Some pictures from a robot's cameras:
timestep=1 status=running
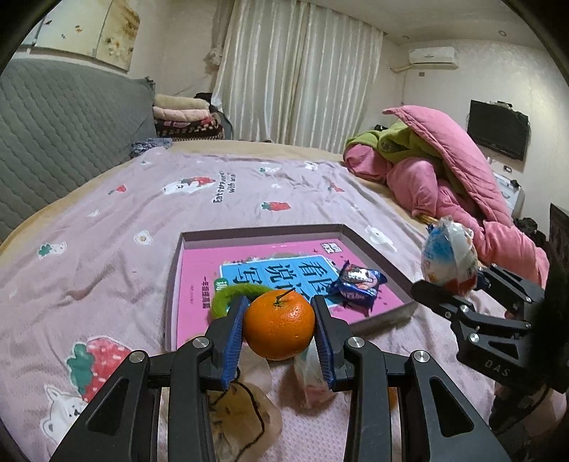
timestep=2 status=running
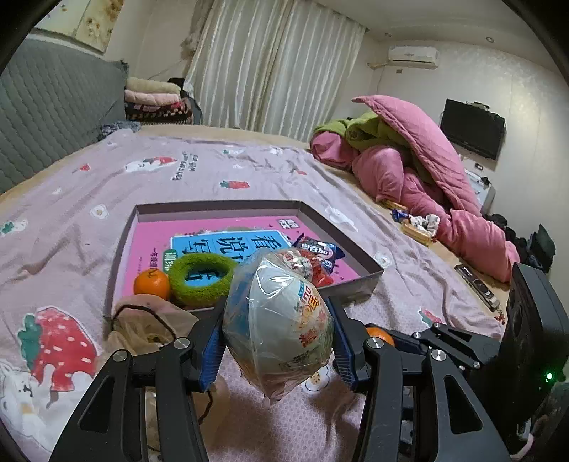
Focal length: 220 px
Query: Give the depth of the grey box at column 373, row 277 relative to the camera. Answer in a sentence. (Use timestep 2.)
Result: The camera is 0.247 meters from the grey box at column 373, row 277.
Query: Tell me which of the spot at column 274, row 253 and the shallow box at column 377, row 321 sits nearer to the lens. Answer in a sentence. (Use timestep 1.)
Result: The shallow box at column 377, row 321 is nearer.
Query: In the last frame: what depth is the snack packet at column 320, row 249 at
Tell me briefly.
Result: Looks like 0.275 meters.
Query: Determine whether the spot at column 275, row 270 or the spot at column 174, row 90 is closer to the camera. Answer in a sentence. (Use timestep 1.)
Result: The spot at column 275, row 270 is closer to the camera.
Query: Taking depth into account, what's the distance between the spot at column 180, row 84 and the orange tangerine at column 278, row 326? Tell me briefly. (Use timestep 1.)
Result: Around 2.962 meters.
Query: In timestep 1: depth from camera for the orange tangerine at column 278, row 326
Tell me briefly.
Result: 0.093 meters from the camera.
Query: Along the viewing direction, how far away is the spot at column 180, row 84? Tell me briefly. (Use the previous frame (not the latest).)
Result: Depth: 1.937 meters.
